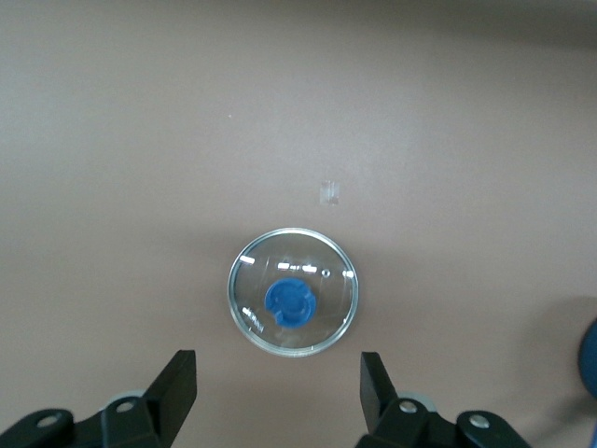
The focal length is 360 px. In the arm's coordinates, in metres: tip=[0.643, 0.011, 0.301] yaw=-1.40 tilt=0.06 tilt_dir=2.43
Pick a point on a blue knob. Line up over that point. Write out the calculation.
Blue knob: pixel (291, 301)
Going straight down, the gripper lands at: (304, 246)
Offset right in the image ≈ -0.014 m
Offset up in the image ≈ -0.057 m
Image right, in the arm's axes = (cos(yaw), sin(yaw)) = (cos(-1.40), sin(-1.40)) = (0.170, -0.985)
Image up, in the arm's axes = (-sin(yaw), cos(yaw)) = (0.985, 0.170)
Move = offset right × image right + offset up × image up = -0.014 × (0.170, -0.985) + (-0.057) × (0.985, 0.170) = (-0.059, 0.004) m
Target = tip + move = (0.643, 0.011) + (-0.059, 0.004) = (0.584, 0.015) m
Length of the move = √((-0.059)² + 0.004²) = 0.059 m
Lined up to begin with (within 0.02 m)? 0.059 ≥ 0.02, so no
